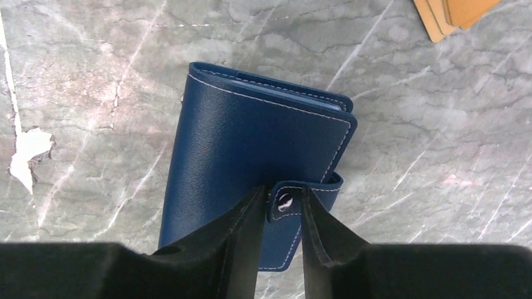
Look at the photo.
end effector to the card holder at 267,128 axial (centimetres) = 1.1
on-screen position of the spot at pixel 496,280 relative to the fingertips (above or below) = below
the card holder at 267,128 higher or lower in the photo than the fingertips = higher
